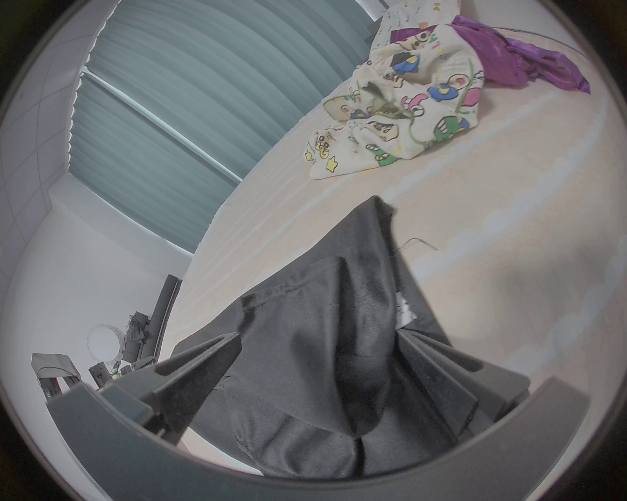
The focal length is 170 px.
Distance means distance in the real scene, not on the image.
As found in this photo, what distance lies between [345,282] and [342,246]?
1.30 inches

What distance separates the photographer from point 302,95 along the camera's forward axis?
101.3 centimetres

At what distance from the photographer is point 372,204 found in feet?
0.433

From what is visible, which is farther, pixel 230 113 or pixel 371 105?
pixel 230 113

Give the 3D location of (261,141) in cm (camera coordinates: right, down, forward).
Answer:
(-44.7, -93.4, 125.6)

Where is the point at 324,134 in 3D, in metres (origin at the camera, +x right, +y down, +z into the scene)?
(0.018, -0.183, 0.235)

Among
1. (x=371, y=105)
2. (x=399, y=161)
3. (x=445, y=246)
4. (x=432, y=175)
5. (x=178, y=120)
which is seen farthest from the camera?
(x=178, y=120)

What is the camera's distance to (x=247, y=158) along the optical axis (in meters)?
1.358

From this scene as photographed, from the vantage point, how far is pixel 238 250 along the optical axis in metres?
0.353

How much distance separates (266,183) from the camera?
499 millimetres

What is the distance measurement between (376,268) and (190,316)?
545 millimetres

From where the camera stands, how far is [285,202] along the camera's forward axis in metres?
0.303

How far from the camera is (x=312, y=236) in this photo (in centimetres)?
19.4

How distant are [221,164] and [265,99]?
2.311 feet

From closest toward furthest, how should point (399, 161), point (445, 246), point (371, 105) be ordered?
point (445, 246) → point (399, 161) → point (371, 105)

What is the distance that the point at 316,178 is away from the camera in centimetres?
25.5

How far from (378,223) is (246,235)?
0.323 metres

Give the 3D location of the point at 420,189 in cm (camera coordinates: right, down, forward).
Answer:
(9.1, -5.2, 12.5)

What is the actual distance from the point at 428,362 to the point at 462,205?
0.345 ft

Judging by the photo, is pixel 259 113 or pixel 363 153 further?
pixel 259 113

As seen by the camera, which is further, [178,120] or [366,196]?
[178,120]

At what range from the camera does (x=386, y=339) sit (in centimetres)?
8.8

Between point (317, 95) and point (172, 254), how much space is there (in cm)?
260.2
